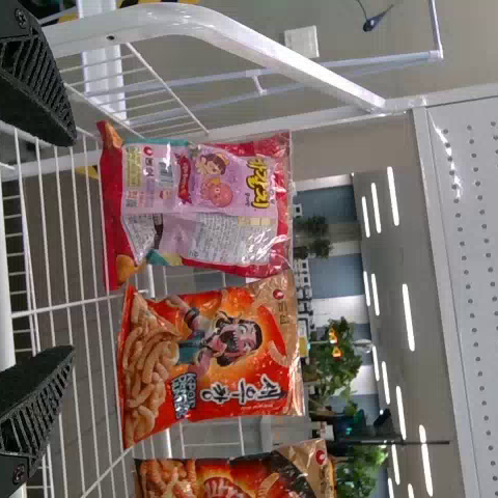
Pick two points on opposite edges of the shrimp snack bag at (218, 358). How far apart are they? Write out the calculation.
Real size ≈ 19.8 cm
Opposite edges: (117, 369), (298, 350)
Size in pixels = √((298 - 117)² + (369 - 350)²) = 182 px
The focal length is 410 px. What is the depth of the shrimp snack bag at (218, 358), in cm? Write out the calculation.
Distance from the camera = focal length × real size / size in pixels = 410 × 19.8 / 182 = 44.6 cm
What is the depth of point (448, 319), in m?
0.45
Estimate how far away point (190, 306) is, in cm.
44.7
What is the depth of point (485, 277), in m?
0.45
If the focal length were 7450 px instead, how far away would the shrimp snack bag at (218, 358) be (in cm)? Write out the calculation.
Distance from the camera = focal length × real size / size in pixels = 7450 × 19.8 / 182 = 810.5 cm
